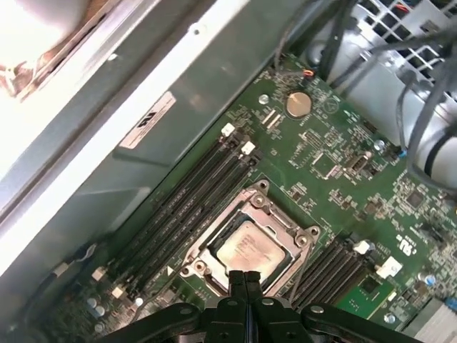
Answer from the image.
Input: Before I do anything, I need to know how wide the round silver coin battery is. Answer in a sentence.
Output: For the round silver coin battery, the width is 2.1 cm.
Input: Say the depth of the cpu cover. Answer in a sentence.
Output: The depth at the cpu cover is 22.2 cm.
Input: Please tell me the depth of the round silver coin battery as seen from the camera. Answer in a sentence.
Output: The distance between the lens and the round silver coin battery is 22.3 cm.
